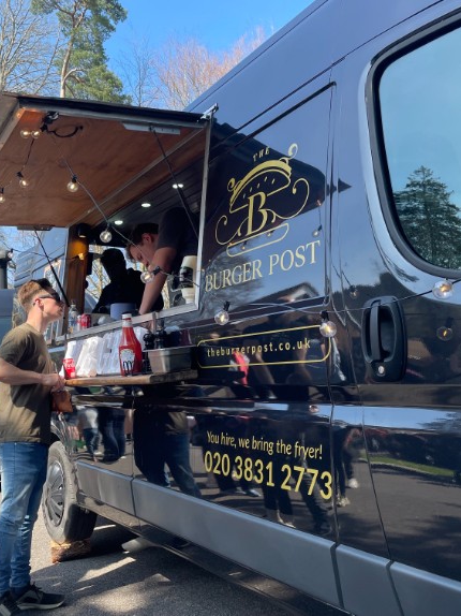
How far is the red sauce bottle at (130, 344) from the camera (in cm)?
326.6
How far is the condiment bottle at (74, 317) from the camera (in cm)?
535.9
